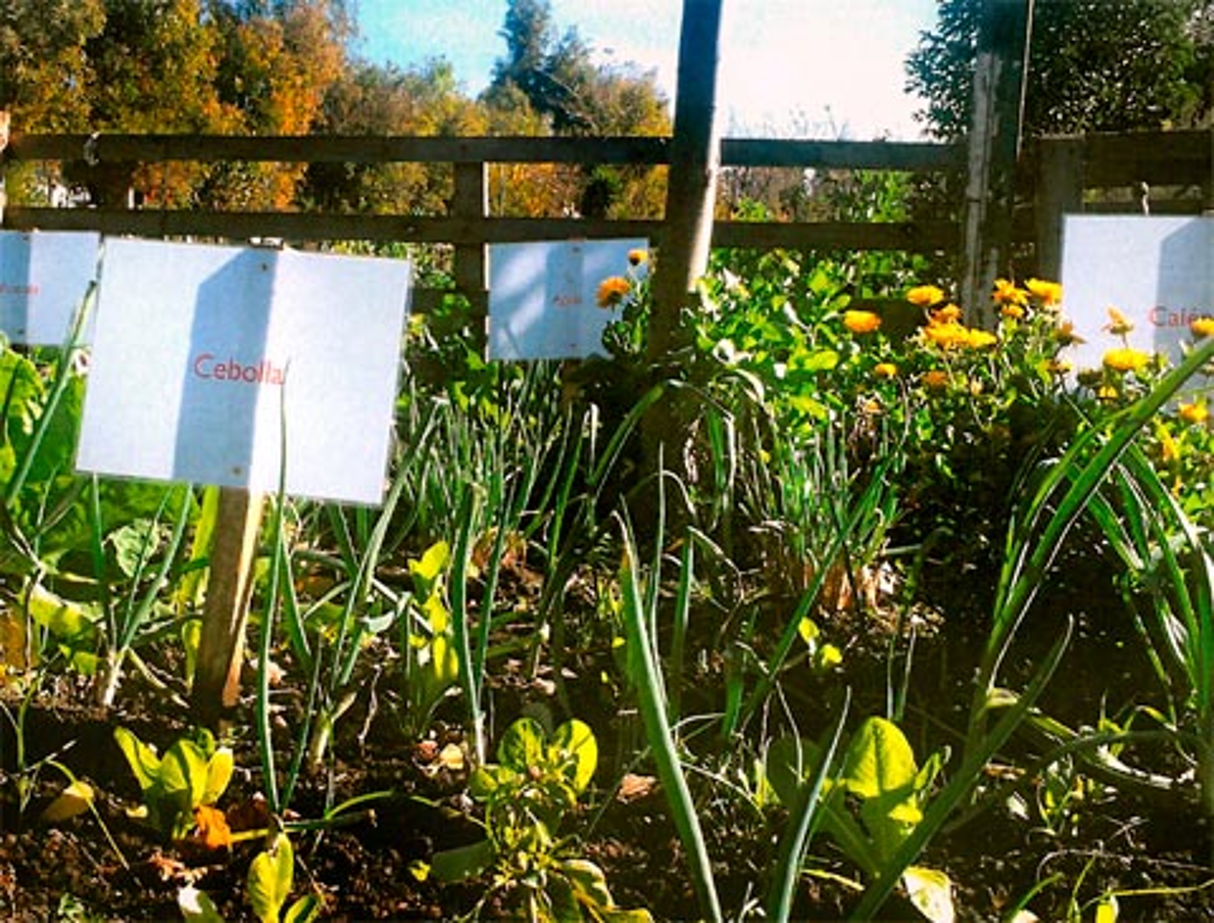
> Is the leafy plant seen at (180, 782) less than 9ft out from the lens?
Yes.
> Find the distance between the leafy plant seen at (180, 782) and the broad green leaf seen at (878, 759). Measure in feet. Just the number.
2.0
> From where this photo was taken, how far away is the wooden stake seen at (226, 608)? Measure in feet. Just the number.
6.4
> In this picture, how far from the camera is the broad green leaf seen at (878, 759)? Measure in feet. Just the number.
5.9
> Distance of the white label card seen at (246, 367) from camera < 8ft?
Yes.
